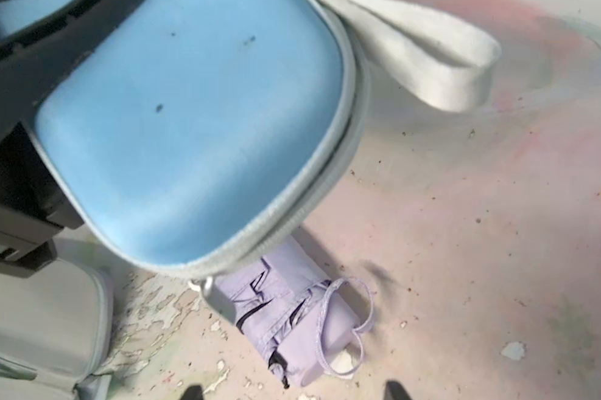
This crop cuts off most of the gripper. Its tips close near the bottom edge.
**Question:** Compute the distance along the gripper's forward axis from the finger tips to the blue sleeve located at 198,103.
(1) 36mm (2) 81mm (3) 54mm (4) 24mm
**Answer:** 1

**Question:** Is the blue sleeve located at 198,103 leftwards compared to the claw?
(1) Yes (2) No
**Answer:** 1

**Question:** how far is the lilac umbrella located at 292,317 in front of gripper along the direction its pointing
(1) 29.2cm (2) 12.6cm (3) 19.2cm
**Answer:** 2

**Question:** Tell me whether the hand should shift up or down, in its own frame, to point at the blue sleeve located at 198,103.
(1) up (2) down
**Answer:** 1

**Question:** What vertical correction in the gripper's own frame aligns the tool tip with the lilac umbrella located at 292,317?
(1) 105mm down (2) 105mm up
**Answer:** 1

